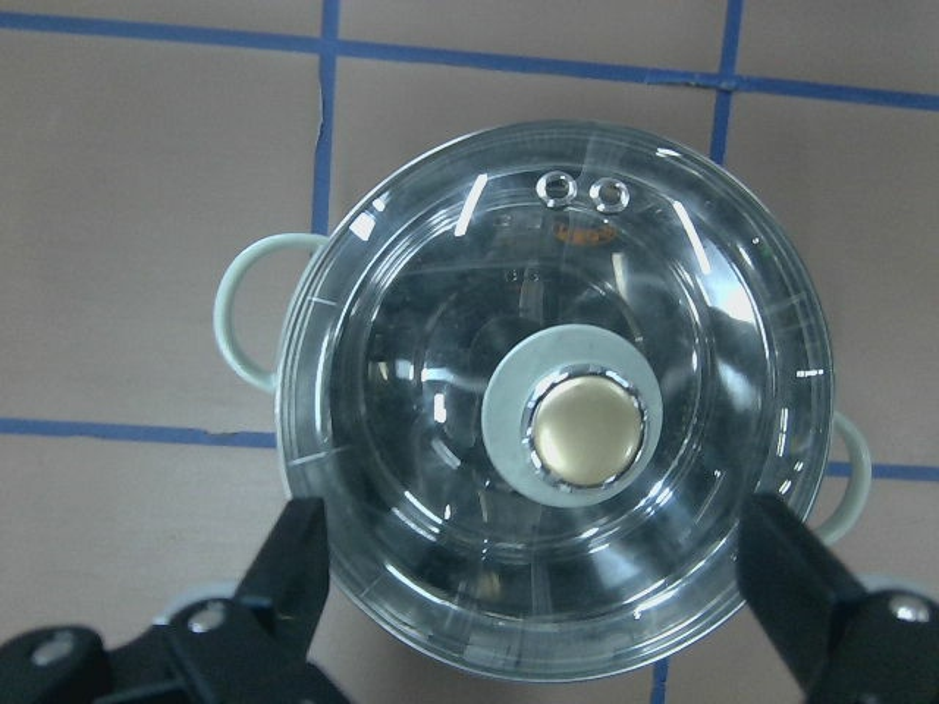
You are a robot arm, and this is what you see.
- Which way, and how far, should the hand shift sideways to be centered on the knob at (587, 429), in cm?
- That's 2.3 centimeters to the right.
- How far forward must the end effector still travel before its fingertips come level with the knob at (587, 429), in cm?
- 7.9 centimeters in the pointing direction.
